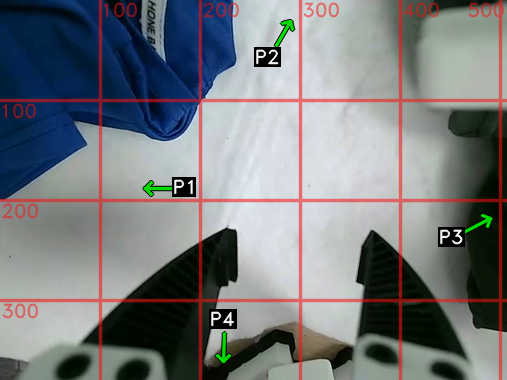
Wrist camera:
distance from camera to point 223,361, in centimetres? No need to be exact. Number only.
27
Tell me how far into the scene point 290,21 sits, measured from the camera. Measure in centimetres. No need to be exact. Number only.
17
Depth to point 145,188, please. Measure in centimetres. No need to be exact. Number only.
21
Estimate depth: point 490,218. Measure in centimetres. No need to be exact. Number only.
20
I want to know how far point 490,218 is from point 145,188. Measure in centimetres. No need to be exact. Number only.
20
